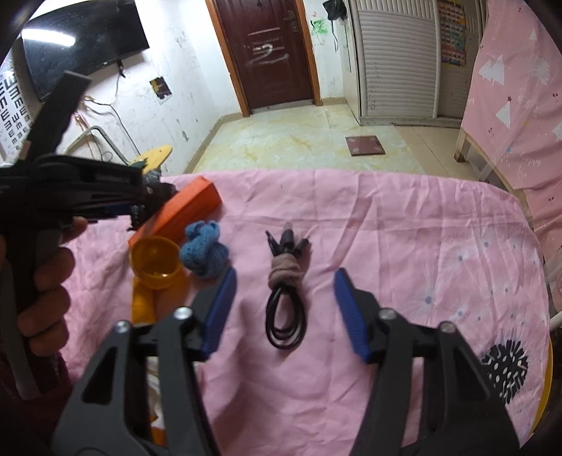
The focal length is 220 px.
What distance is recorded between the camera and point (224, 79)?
1954 millimetres

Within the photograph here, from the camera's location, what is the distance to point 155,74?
3.809ft

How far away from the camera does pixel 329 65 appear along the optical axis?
1.785m

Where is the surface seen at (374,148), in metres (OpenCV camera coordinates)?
(0.674, -0.548, 1.461)

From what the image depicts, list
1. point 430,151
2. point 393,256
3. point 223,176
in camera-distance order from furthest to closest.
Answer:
point 430,151
point 223,176
point 393,256

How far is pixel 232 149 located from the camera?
1.844 meters

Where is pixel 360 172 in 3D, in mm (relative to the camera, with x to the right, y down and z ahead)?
(60, -39, 162)

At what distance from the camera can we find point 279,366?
0.324ft

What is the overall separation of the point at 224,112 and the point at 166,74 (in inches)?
40.48

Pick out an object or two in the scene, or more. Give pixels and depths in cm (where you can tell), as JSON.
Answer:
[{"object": "pink cloth", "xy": [404, 228], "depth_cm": 13.1}, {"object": "coiled black cable", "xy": [286, 304]}]

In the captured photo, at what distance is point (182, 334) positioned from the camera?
64 millimetres

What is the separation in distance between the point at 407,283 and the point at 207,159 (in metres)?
1.980

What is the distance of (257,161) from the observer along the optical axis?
161.9 centimetres

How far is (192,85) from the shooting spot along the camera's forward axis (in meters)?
1.702

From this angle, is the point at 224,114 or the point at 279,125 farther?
the point at 224,114

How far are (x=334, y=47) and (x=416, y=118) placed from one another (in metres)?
1.071

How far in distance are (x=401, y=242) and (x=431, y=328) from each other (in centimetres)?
7.1

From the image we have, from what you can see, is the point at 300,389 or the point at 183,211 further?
the point at 183,211
